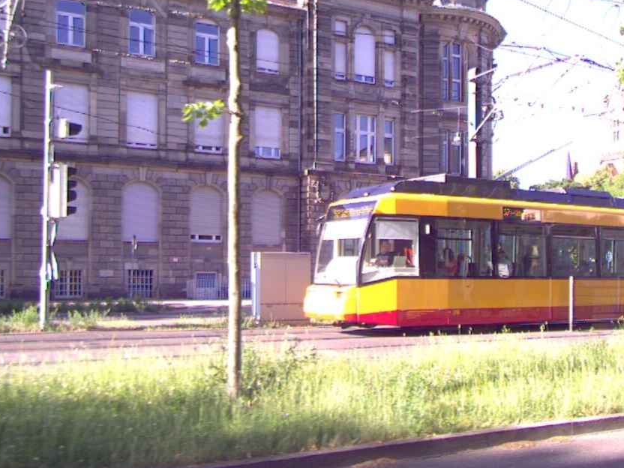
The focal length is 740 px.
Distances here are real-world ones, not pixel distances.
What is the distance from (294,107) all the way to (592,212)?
24.9m

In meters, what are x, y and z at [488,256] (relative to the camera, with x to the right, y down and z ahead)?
(4.77, 0.57, 20.03)

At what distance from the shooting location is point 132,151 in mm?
37155

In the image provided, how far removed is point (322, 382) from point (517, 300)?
10.3 m

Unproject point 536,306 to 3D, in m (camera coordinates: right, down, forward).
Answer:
(5.31, 1.65, 17.50)

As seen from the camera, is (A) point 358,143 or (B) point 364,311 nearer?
(B) point 364,311

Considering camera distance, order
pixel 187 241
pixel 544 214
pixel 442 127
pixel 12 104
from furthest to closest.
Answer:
pixel 442 127
pixel 187 241
pixel 12 104
pixel 544 214

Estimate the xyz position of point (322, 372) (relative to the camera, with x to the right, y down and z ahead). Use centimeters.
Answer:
(11, 142, 781)

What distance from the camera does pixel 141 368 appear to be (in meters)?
7.69

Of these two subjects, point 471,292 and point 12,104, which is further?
point 12,104

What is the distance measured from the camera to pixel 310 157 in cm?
4072

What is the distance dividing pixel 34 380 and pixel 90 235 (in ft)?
98.4

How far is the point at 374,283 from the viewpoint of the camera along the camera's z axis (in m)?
15.6

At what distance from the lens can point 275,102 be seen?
135 ft

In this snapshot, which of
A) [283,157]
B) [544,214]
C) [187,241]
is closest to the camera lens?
[544,214]

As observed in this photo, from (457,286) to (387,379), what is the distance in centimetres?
983

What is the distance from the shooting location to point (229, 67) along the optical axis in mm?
6862

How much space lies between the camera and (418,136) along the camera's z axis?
4653 centimetres

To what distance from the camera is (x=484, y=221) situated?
2002 centimetres

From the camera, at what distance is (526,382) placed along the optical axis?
760 cm

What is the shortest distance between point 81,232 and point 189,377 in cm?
3035

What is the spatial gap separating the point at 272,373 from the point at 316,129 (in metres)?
34.5
